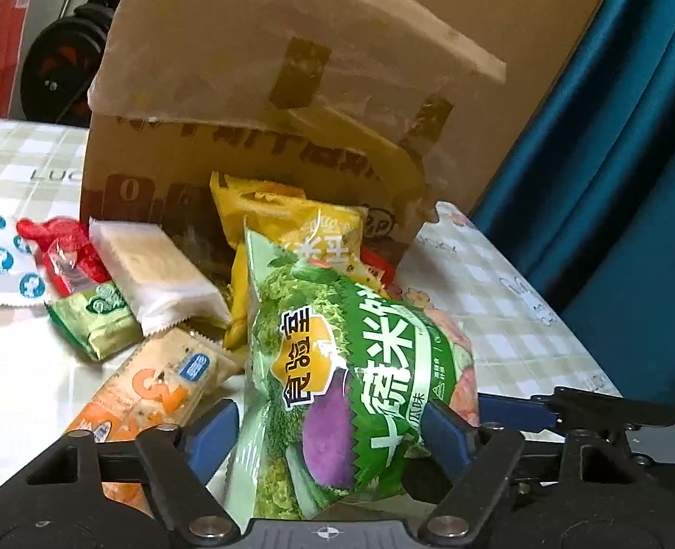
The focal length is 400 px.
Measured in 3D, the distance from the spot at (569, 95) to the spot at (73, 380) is 0.800 metres.
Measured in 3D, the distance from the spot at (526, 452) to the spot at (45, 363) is 0.217 metres.
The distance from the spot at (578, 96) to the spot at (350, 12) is 0.593 metres.
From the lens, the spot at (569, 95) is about 0.596 metres away.
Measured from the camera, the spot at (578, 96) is 0.591 metres away.
